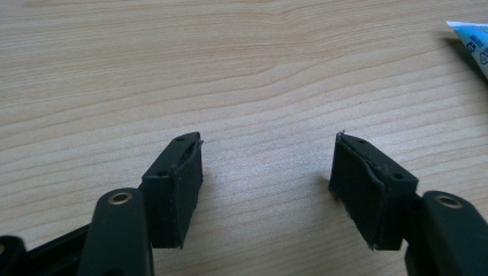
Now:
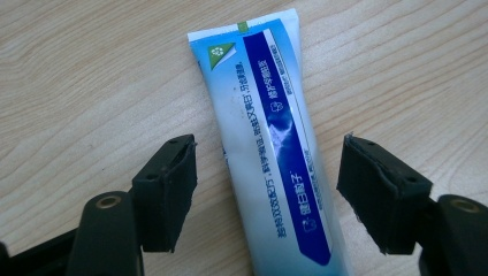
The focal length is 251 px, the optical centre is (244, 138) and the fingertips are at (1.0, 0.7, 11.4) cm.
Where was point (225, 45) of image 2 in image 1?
out of view
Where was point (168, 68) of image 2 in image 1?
[417, 45]
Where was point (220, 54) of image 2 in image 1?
out of view
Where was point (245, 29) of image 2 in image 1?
out of view
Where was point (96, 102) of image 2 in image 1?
[349, 53]
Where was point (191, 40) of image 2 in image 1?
[453, 26]
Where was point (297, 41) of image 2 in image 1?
out of view
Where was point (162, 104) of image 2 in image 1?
[416, 68]
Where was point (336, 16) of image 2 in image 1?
out of view
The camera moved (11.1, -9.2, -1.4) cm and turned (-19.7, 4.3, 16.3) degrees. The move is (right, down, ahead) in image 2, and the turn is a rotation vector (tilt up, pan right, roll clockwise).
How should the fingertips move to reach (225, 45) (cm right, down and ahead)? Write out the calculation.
Match in image 1: out of view, so can't triangulate
Estimated depth ≈ 12.7 cm
Right of the camera = (x − centre x) × depth / focal length = (225 − 244) × 12.7 / 251 = -1.0 cm
Down from the camera = (y − centre y) × depth / focal length = (45 − 138) × 12.7 / 251 = -4.7 cm
Offset = (right, down, depth) − fingertips = (-1.0, -4.7, 12.7) − (1.0, 0.7, 11.4) = (-2.0, -5.4, 1.3) cm
Would closing now pinch that exact spot? no
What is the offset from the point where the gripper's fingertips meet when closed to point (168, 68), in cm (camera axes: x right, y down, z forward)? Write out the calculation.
Match in image 1: (417, 45)
Lens distortion: small
With the camera's turn undone = (417, 45) rotated by (19.7, -4.3, -16.3) degrees = (378, -121)
Shift in x = 378 − 168 = 210 px
Pixels from centre = 378 − 244 = 134 px
Depth = (focal length × move right − pixels from centre × move ahead) / shift = (251 × 11.1 − 134 × (-1.4)) / 210 = (2786.1 − (-187.6)) / 210 = 2973.7 / 210 = 14.2 cm
Right of the camera = (x − centre x) × depth / focal length = (168 − 244) × 14.2 / 251 = -4.3 cm
Down from the camera = (y − centre y) × depth / focal length = (68 − 138) × 14.2 / 251 = -4.0 cm
Offset = (right, down, depth) − fingertips = (-4.3, -4.0, 14.2) − (1.0, 0.7, 11.4) = (-5.3, -4.7, 2.8) cm
Would closing now pinch that exact spot? no
